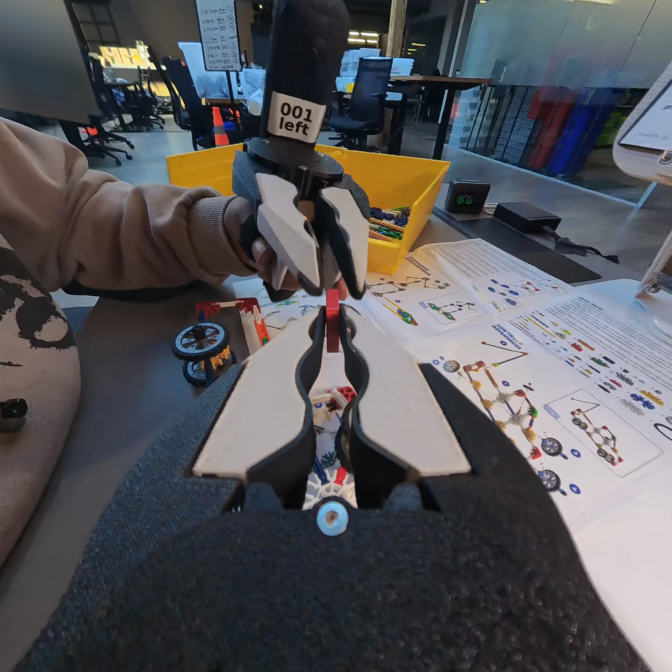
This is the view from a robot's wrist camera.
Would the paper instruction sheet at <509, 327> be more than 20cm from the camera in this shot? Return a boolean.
true
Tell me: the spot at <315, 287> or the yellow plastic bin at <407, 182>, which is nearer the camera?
the spot at <315, 287>
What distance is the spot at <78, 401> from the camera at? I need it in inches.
approx. 9.4in
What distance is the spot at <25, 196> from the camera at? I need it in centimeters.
approx. 26.6cm
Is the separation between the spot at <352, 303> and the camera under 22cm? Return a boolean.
false
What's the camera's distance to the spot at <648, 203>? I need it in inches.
approx. 116.5in
